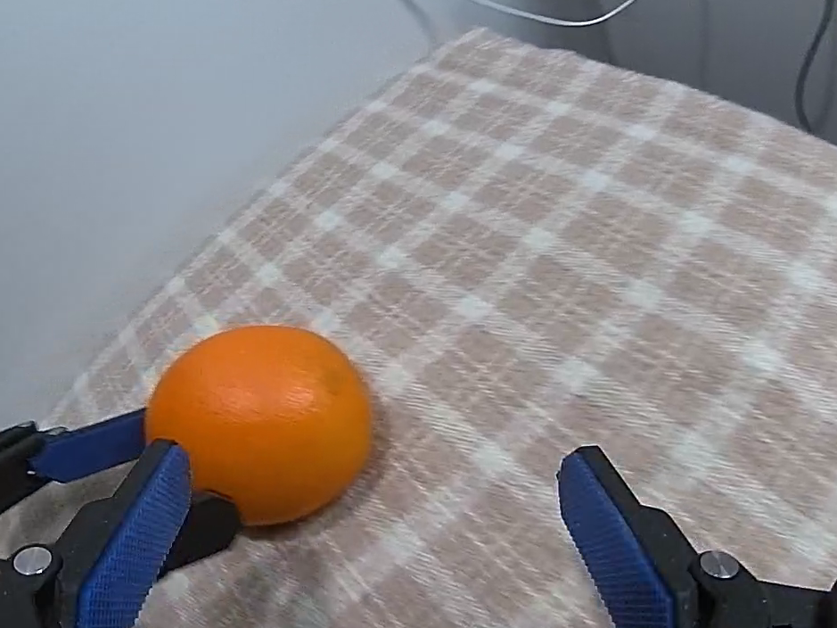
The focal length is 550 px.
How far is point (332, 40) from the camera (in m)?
0.300
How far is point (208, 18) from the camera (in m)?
0.252
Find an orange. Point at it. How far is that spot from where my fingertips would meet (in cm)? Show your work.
Where the fingertips would meet: at (375, 455), depth ≈ 12.9 cm
Orange: at (266, 407), depth ≈ 14.9 cm
Forward = object depth - fingertip depth = 14.9 - 12.9 = 2.0 cm
Right of the fingertips ≈ -3.0 cm
Down from the fingertips ≈ -0.8 cm
Total distance = √(forward² + right² + down²) = √(2.0² + (-3.0)² + (-0.8)²) = 3.7 cm
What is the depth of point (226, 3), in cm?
25.3
